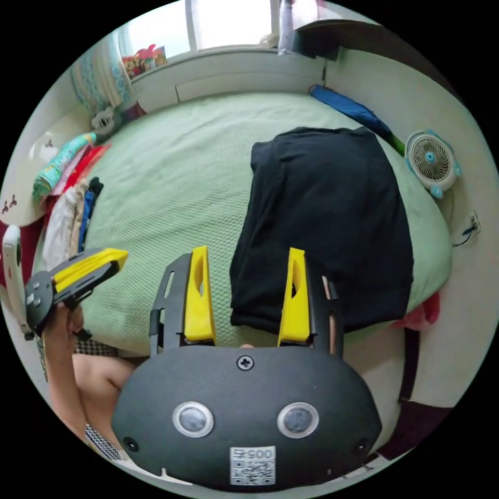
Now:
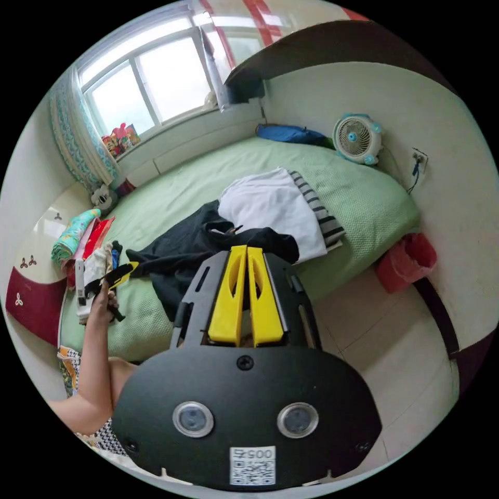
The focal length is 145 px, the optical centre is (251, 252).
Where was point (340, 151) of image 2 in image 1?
[410, 162]
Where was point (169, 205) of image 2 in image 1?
[178, 138]
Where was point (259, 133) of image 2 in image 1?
[314, 93]
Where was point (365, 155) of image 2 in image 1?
[434, 184]
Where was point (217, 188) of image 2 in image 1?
[254, 131]
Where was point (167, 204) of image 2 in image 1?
[176, 136]
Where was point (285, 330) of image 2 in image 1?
on the gripper
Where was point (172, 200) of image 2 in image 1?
[185, 133]
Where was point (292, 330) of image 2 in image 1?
on the gripper
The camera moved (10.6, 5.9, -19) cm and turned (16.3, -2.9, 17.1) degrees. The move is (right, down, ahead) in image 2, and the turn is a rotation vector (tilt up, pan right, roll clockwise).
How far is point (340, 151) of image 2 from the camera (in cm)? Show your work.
Match in image 1: (410, 162)
Lens distortion: too large to triangulate
Estimated depth ≈ 62.4 cm
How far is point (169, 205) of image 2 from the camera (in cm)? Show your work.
Match in image 1: (178, 138)
Lens distortion: too large to triangulate
Estimated depth ≈ 70.9 cm
